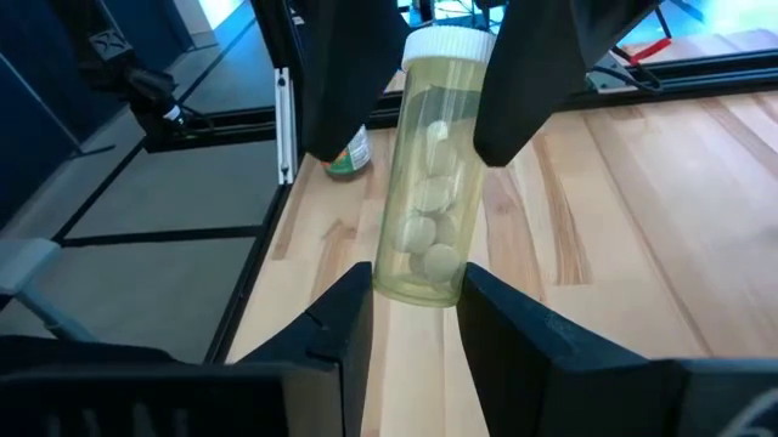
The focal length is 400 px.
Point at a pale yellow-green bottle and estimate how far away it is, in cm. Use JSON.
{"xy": [439, 168], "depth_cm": 8.9}
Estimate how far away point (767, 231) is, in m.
0.34
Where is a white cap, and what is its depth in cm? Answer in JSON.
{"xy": [439, 41], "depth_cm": 8.8}
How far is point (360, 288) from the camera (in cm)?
8.6
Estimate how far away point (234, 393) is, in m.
0.03
